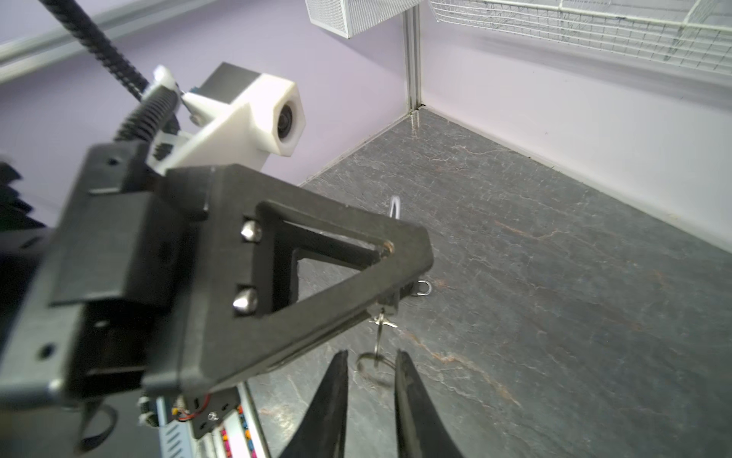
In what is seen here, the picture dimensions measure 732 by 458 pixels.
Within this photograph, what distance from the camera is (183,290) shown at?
2.86 inches

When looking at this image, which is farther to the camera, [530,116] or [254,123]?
[530,116]

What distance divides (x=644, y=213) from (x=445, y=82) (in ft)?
1.690

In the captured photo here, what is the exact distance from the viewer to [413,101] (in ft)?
2.693

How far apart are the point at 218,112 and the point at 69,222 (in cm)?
7.8

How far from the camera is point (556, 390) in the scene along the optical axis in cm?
33.9

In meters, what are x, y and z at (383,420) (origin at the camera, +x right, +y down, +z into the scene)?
(0.018, 0.256, 0.352)

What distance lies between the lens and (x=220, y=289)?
0.239 ft

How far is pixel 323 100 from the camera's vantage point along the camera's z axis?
0.649 metres

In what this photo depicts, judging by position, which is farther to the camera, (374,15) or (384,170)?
(384,170)

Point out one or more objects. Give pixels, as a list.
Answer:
- key [382, 318]

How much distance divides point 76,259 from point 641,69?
0.651 meters

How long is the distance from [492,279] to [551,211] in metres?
0.188

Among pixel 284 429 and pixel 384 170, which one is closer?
pixel 284 429

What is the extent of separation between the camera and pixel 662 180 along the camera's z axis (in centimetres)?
44.9

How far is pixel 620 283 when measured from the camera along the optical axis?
40.2cm

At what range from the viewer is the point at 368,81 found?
27.69 inches

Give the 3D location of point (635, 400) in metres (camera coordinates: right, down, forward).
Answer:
(0.330, 0.210, 0.319)
